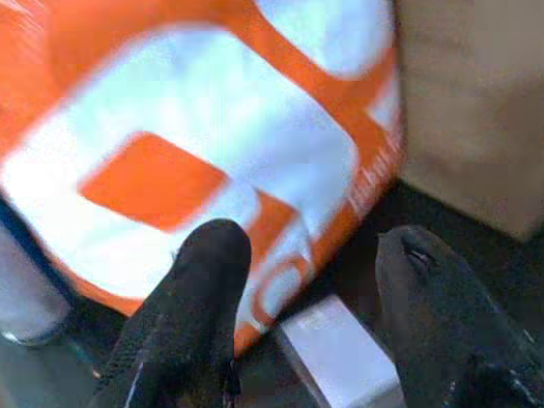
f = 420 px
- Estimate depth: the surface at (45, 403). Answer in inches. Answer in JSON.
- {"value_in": 13.9}
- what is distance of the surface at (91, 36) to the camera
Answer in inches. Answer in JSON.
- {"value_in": 7.7}
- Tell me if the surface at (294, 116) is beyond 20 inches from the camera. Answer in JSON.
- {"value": false}
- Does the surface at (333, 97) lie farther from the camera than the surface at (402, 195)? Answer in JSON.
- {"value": false}
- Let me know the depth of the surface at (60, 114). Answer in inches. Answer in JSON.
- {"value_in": 8.1}
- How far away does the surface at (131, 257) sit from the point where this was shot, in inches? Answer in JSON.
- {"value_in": 10.2}
